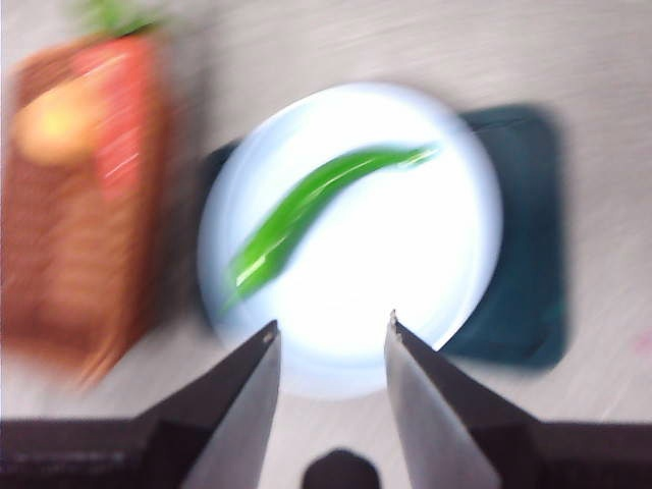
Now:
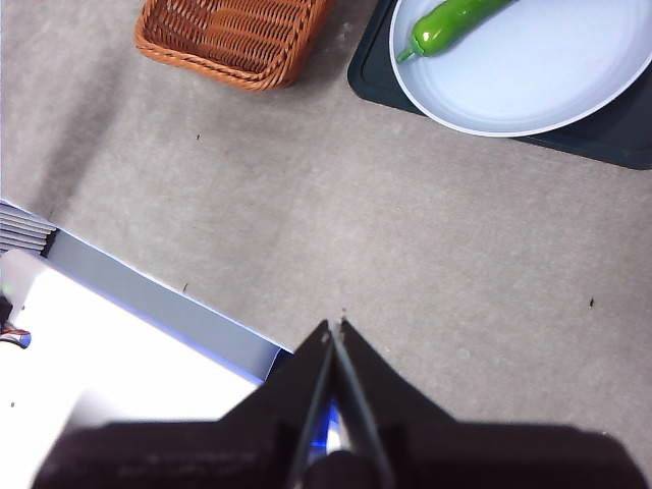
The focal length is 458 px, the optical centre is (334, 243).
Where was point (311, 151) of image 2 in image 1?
hidden
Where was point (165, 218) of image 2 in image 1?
out of view
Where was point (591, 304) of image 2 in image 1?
out of view
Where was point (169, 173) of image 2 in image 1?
hidden
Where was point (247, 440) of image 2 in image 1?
on the gripper
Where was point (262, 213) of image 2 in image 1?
out of view
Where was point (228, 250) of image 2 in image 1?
out of view
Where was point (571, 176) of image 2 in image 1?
hidden
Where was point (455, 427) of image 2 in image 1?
on the gripper
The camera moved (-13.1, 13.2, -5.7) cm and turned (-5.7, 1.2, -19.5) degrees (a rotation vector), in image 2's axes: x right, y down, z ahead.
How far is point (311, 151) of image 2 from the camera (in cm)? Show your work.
In image 1: hidden, so can't triangulate
Depth ≈ 43.0 cm
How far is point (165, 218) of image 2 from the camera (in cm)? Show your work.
In image 1: out of view, so can't triangulate
Depth ≈ 47.9 cm
